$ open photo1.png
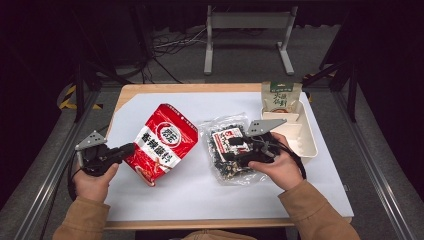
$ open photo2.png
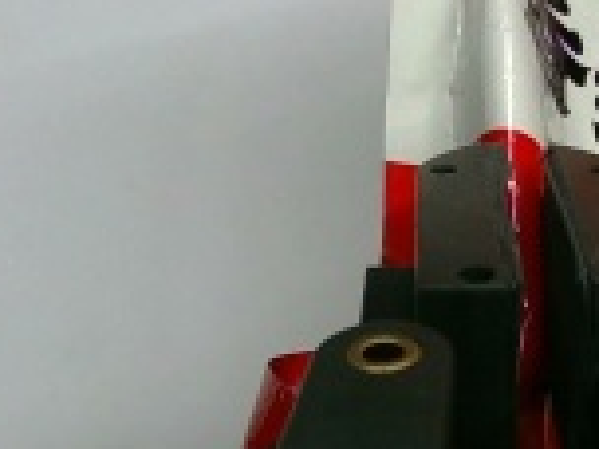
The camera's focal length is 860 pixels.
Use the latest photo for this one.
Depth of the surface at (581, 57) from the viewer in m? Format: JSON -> {"value_m": 0.137}
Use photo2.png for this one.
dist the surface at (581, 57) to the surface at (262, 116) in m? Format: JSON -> {"value_m": 0.152}
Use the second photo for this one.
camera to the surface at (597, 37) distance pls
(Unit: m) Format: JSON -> {"value_m": 0.141}
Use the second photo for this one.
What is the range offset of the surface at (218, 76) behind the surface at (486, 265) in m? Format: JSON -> {"value_m": 0.204}
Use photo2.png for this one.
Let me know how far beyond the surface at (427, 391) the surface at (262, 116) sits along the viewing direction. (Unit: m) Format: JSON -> {"value_m": 0.207}
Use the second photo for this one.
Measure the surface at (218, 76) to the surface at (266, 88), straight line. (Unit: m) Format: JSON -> {"value_m": 0.016}
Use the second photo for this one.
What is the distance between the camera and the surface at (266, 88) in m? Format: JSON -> {"value_m": 0.286}
